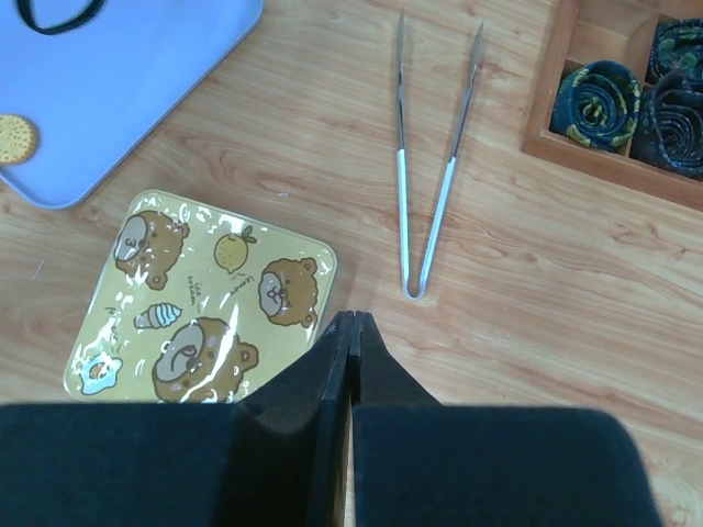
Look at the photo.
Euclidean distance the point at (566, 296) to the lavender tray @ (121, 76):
49.8 cm
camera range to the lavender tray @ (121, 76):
47.4 cm
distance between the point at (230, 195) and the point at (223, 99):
10.0 cm
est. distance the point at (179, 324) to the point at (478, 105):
36.4 cm
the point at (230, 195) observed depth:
46.8 cm
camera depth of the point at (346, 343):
11.3 cm
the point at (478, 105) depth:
49.4 cm
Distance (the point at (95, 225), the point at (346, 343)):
42.5 cm
